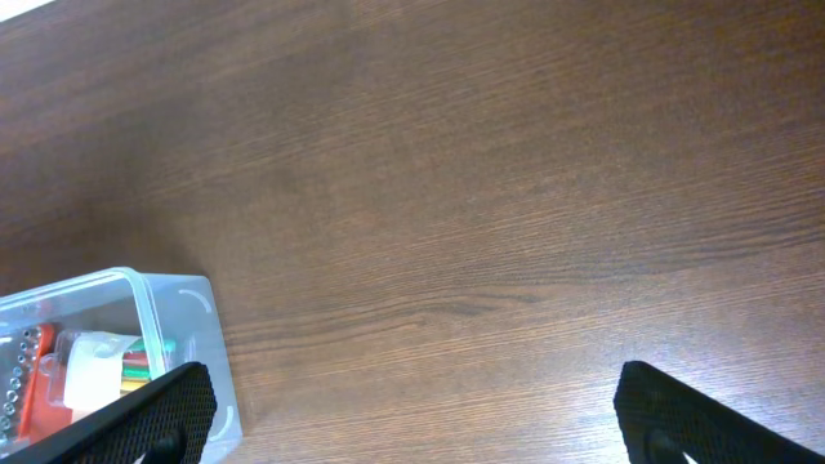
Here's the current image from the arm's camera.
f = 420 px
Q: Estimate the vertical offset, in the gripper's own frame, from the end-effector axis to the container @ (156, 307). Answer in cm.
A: down: 11.3 centimetres
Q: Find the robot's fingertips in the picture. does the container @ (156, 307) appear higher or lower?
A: higher
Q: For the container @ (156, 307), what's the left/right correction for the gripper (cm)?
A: left: 19.3 centimetres
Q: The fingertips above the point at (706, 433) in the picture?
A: yes
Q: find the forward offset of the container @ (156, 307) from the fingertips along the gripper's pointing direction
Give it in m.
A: about 0.190 metres
